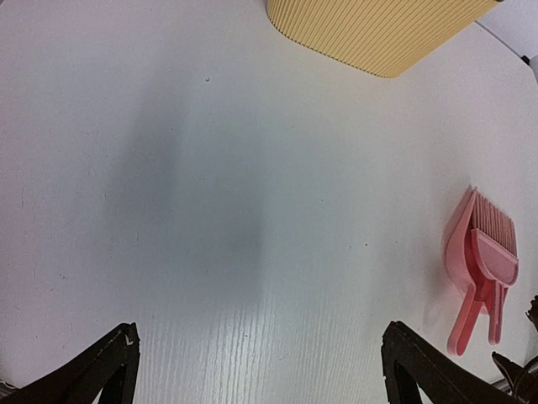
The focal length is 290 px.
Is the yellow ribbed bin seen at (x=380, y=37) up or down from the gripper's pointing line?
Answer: Up.
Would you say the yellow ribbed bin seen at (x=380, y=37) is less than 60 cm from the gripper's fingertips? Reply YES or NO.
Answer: YES.
